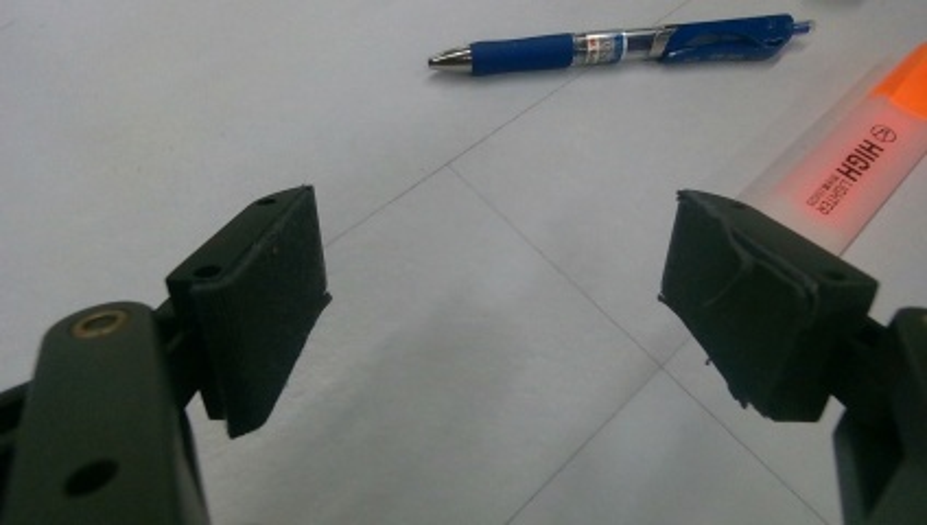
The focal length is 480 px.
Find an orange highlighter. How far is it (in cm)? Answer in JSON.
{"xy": [831, 191], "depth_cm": 13.8}
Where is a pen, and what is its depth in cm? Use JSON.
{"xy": [742, 38], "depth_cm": 17.9}
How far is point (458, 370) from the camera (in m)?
0.131
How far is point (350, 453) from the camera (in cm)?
12.2
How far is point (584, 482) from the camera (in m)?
0.118
